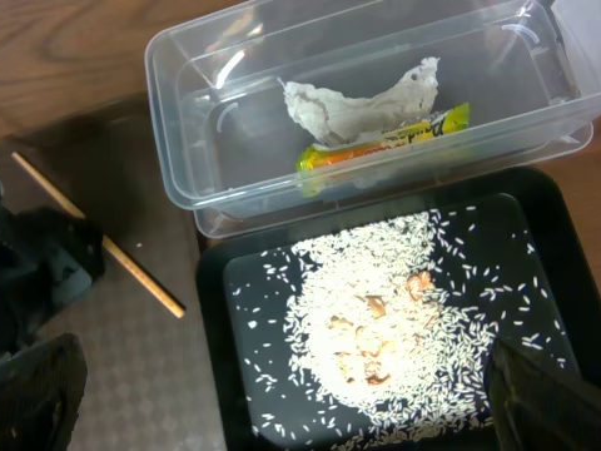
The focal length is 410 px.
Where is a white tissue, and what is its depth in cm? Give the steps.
Position in the image: (334, 117)
Edges: (291, 117), (437, 92)
Apparent size = √((437 − 291)² + (117 − 92)²) = 148 px
True size ≈ 11.8 cm
Depth = focal length × true size / apparent size = 410 × 11.8 / 148 = 32.7 cm
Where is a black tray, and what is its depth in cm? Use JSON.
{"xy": [521, 189], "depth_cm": 31.3}
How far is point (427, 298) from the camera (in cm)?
32.0
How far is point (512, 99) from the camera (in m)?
0.338
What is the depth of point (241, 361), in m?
0.335
